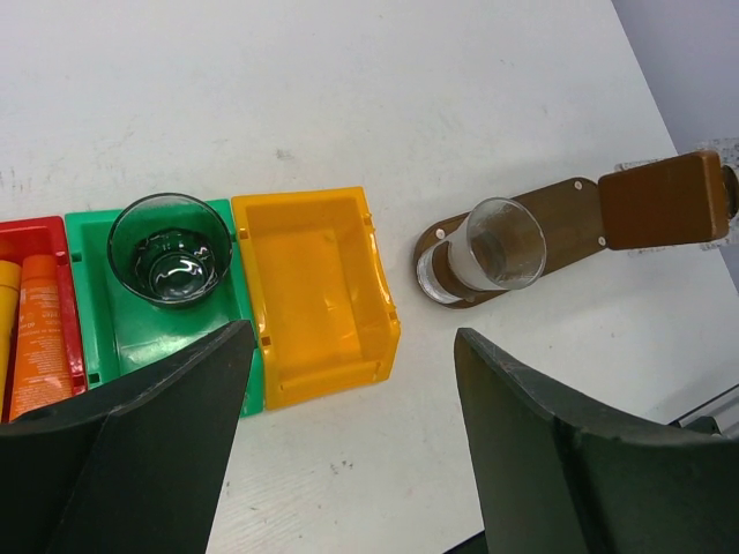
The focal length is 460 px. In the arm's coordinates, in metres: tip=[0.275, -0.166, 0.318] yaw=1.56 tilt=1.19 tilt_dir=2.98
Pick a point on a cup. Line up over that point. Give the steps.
Cup: pixel (170, 253)
Going straight down, the gripper lands at: (263, 378)
Gap right in the picture ≈ -0.081 m
Gap up in the picture ≈ 0.101 m
Picture right, in the arm's axes = (cos(yaw), sin(yaw)) = (cos(1.56), sin(1.56)) = (0.011, 1.000)
Picture up, in the arm's axes = (-sin(yaw), cos(yaw)) = (-1.000, 0.011)
Move = gap right × picture right + gap up × picture up = -0.081 × (0.011, 1.000) + 0.101 × (-1.000, 0.011) = (-0.102, -0.080) m
Target = tip + move = (0.275, -0.166) + (-0.102, -0.080) = (0.173, -0.246) m
Length of the move = √((-0.102)² + (-0.080)²) = 0.130 m
Lined up before moving (within 0.02 m)? 0.130 ≥ 0.02, so no
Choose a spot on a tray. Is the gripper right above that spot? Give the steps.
Tray: pixel (129, 334)
Going straight down, the gripper lands at: (263, 378)
Gap right in the picture ≈ -0.109 m
Gap up in the picture ≈ 0.038 m
Picture right, in the arm's axes = (cos(yaw), sin(yaw)) = (cos(1.56), sin(1.56)) = (0.011, 1.000)
Picture up, in the arm's axes = (-sin(yaw), cos(yaw)) = (-1.000, 0.011)
Move = gap right × picture right + gap up × picture up = -0.109 × (0.011, 1.000) + 0.038 × (-1.000, 0.011) = (-0.039, -0.109) m
Target = tip + move = (0.275, -0.166) + (-0.039, -0.109) = (0.236, -0.275) m
Length of the move = √((-0.039)² + (-0.109)²) = 0.116 m
Lined up (within 0.02 m)? 0.116 ≥ 0.02, so no
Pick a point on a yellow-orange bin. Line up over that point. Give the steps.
Yellow-orange bin: pixel (325, 308)
Going straight down, the gripper lands at: (263, 378)
Gap right in the picture ≈ 0.064 m
Gap up in the picture ≈ 0.075 m
Picture right, in the arm's axes = (cos(yaw), sin(yaw)) = (cos(1.56), sin(1.56)) = (0.011, 1.000)
Picture up, in the arm's axes = (-sin(yaw), cos(yaw)) = (-1.000, 0.011)
Move = gap right × picture right + gap up × picture up = 0.064 × (0.011, 1.000) + 0.075 × (-1.000, 0.011) = (-0.074, 0.065) m
Target = tip + move = (0.275, -0.166) + (-0.074, 0.065) = (0.201, -0.101) m
Length of the move = √((-0.074)² + 0.065²) = 0.098 m
Lined up before moving (within 0.02 m)? 0.098 ≥ 0.02, so no
